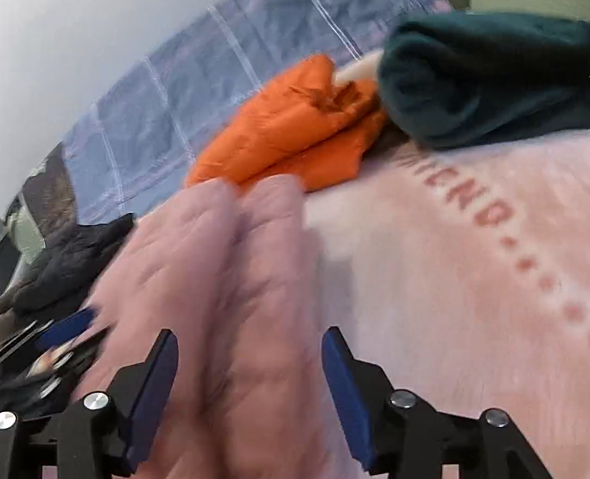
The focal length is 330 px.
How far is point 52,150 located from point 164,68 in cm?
67.9

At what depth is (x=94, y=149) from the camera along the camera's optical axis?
44.36 inches

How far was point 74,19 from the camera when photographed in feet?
3.147

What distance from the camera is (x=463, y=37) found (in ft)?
0.726

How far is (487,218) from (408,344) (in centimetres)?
10.0

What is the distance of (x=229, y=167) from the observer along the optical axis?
1.193 feet

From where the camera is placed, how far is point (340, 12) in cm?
85.8

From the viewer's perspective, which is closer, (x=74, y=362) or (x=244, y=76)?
(x=74, y=362)

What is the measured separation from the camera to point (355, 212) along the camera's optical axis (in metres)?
0.288

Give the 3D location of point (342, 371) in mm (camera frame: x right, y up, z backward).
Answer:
(15, -39, -94)

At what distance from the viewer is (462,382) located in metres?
0.143

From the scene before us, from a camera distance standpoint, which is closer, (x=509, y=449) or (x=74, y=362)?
(x=509, y=449)

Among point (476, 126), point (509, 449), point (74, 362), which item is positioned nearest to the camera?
point (509, 449)

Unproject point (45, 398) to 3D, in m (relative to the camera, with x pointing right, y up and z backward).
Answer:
(-0.132, -0.086, -0.129)

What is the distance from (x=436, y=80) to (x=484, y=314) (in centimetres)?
20.1

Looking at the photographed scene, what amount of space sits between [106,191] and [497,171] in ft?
4.110

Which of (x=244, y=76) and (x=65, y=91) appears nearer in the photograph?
(x=244, y=76)

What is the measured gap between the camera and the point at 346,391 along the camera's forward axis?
0.290 ft

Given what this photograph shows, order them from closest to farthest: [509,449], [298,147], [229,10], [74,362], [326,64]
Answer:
1. [509,449]
2. [74,362]
3. [298,147]
4. [326,64]
5. [229,10]

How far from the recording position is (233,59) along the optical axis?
96.2 centimetres

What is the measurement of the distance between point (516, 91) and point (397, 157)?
0.474 feet

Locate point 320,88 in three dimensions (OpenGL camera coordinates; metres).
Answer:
(0.035, 0.186, -0.388)

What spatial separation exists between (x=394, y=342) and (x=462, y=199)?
0.386ft
